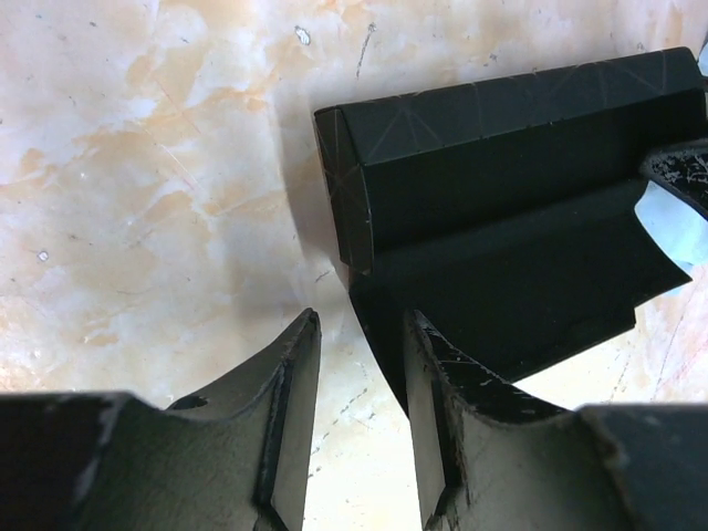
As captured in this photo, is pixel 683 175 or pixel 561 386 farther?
pixel 561 386

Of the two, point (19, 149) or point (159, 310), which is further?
point (159, 310)

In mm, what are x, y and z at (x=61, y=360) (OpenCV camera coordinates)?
(-89, 28, 127)

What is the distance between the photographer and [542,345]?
0.531ft

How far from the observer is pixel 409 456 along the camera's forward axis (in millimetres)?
188

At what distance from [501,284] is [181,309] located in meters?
0.119

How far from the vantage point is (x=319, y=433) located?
167 mm

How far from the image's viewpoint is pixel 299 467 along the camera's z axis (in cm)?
10.3

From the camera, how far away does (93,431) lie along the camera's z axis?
0.107 ft

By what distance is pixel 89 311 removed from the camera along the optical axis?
128 mm

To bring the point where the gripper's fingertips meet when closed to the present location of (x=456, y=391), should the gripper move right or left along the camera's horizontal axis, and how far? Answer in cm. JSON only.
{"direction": "right", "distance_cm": 1.7}

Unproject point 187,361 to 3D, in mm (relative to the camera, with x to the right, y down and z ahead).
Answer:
(-57, 31, 142)

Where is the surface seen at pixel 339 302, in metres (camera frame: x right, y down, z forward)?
(-0.008, 0.013, 0.161)

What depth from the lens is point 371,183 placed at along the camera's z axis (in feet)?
0.503

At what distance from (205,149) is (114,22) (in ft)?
0.131

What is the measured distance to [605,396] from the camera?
0.779 feet

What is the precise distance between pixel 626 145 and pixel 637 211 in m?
0.039

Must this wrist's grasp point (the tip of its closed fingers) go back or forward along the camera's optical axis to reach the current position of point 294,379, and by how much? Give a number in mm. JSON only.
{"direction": "back", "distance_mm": 54}

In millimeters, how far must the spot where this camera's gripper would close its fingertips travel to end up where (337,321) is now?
16

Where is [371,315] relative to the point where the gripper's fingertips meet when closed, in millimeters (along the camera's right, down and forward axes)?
(3, -1, 9)

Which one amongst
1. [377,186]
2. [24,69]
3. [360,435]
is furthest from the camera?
[360,435]

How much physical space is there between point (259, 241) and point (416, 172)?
0.205 ft

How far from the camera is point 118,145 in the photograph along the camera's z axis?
0.123 metres

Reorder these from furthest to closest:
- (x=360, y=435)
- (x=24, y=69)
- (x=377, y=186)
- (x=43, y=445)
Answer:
1. (x=360, y=435)
2. (x=377, y=186)
3. (x=24, y=69)
4. (x=43, y=445)

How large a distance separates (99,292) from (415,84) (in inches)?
5.00

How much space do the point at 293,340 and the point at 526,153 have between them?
0.415 feet

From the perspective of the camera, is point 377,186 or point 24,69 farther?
point 377,186
